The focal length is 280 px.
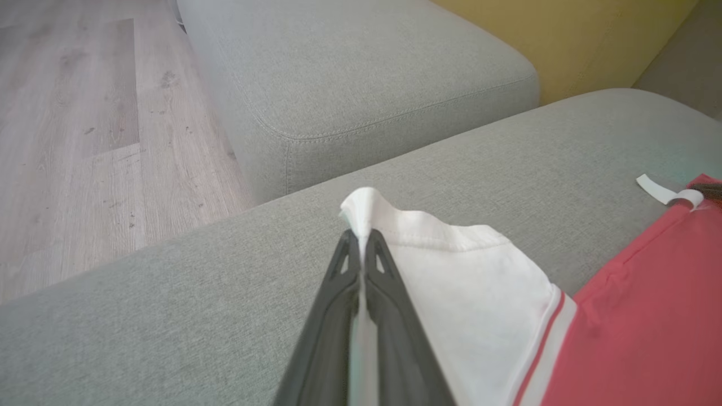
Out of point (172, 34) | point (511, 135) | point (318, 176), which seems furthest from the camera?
point (172, 34)

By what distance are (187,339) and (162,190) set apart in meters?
0.701

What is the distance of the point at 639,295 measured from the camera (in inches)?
6.82

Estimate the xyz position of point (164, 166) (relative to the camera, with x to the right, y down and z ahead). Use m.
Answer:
(-0.556, -0.138, 0.763)

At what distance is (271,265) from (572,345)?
0.635ft

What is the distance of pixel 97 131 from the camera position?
2.770ft

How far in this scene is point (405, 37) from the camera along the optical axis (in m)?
0.474

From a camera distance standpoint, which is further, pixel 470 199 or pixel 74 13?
pixel 74 13

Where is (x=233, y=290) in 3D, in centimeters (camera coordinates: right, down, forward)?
(-8.7, 5.1, 18.7)

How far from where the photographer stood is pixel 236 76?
1.421ft

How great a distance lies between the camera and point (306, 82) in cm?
39.2

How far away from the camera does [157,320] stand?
0.569ft

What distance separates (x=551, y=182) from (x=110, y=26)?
2105 mm

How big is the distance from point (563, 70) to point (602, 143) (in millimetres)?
341

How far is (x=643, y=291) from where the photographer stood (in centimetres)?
17.5

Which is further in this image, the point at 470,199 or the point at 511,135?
the point at 511,135

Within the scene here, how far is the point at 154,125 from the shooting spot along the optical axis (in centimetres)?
87.1
